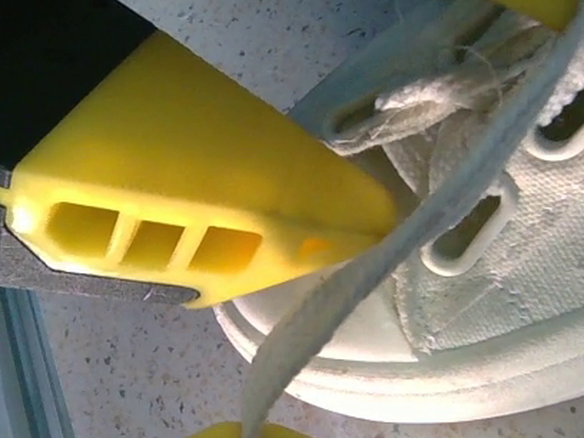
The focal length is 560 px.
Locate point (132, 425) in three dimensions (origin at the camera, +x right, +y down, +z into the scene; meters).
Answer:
(-0.063, 0.082, 0.213)

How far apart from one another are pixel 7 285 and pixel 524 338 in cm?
9.8

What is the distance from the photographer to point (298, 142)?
10.6 centimetres

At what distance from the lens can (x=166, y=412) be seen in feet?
0.68

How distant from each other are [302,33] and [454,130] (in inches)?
4.62

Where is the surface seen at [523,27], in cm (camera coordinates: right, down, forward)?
(4.0, -3.3, 10.3)

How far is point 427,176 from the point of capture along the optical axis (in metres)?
0.12

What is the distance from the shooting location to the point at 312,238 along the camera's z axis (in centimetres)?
9.4

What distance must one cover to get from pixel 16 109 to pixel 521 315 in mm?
99

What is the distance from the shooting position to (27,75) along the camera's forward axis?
8.9 centimetres

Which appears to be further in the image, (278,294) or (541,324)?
(278,294)

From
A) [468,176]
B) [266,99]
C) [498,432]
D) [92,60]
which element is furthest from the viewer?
[266,99]

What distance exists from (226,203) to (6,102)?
3.7 cm

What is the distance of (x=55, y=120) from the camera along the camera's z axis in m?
0.08

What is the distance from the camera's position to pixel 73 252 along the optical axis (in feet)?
0.28

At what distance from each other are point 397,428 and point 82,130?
0.12m

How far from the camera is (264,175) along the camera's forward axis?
95 mm

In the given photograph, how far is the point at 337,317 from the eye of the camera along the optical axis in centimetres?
7.6

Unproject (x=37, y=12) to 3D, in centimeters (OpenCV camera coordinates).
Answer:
(-4.7, -3.9, 10.2)

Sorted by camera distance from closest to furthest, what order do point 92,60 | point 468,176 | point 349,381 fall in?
1. point 468,176
2. point 92,60
3. point 349,381

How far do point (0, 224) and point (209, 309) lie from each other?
131mm

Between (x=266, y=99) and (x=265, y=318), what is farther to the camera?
(x=266, y=99)

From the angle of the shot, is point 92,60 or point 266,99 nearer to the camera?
point 92,60
